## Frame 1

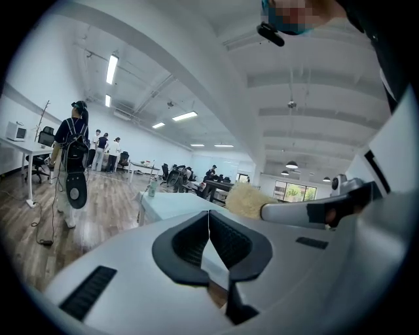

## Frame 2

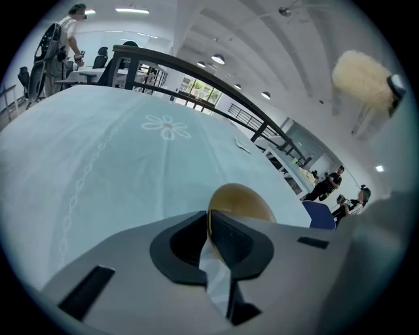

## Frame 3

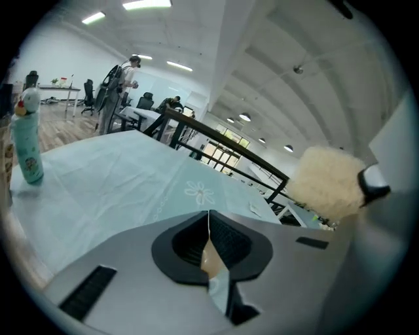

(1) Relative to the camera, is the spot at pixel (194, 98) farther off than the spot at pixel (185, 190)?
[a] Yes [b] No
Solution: a
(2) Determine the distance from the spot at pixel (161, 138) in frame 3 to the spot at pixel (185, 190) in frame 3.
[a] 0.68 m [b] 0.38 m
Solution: a
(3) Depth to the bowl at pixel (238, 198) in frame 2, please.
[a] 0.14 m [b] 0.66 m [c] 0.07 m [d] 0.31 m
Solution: a
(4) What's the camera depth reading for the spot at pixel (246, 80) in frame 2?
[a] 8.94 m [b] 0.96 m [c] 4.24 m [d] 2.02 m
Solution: c
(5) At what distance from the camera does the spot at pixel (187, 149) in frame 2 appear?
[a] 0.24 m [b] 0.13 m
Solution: a
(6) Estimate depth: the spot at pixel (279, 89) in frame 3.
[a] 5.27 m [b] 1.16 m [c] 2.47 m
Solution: c
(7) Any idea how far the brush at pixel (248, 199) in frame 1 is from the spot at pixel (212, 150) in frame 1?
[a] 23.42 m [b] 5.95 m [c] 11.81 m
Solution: b
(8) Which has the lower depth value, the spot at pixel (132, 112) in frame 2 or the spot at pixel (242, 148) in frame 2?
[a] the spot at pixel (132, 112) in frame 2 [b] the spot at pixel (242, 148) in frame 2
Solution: a
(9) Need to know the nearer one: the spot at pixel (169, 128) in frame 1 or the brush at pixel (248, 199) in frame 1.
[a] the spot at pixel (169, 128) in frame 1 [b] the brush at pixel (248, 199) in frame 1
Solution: b
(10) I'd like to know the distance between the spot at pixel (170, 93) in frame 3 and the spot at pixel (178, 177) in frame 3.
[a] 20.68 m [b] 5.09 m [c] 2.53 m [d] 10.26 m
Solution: b
